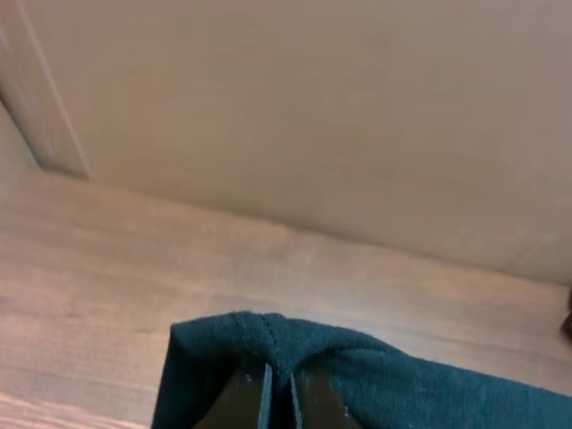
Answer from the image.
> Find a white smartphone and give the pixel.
not found
